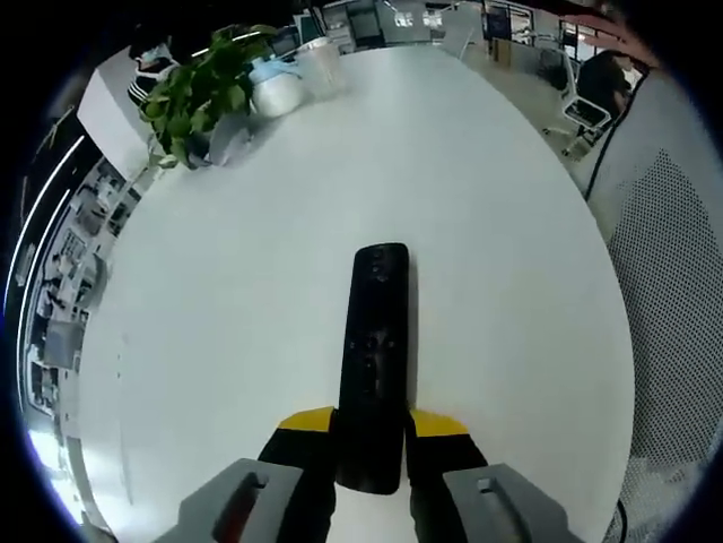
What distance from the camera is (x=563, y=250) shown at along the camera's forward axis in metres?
0.143

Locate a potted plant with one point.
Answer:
[198, 85]

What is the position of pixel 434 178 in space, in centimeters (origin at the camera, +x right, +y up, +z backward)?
(5.8, 9.9, -20.1)

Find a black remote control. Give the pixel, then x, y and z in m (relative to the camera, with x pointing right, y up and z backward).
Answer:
(374, 362), at (0.001, -0.039, -0.116)

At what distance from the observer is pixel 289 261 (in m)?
0.193

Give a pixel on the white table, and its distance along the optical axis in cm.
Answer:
(226,317), 18.4 cm

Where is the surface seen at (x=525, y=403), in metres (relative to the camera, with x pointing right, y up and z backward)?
(0.098, -0.075, -0.115)

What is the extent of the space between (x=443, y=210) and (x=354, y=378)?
0.473 ft

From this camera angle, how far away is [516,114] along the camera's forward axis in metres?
0.237

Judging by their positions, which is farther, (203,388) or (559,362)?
(203,388)

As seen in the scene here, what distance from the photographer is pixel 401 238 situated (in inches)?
7.10

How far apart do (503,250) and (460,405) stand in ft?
0.371

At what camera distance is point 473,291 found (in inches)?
5.99

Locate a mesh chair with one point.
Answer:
(678, 283)

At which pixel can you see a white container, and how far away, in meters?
(277, 96), 0.379 meters

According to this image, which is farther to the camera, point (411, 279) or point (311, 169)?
point (311, 169)

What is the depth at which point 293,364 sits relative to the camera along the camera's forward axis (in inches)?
6.18

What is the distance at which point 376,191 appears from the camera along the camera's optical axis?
8.14 inches

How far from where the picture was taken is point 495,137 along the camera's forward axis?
0.215 m

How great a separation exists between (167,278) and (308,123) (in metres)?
0.333

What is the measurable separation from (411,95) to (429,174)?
241 mm

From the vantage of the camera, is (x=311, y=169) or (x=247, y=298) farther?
(x=311, y=169)
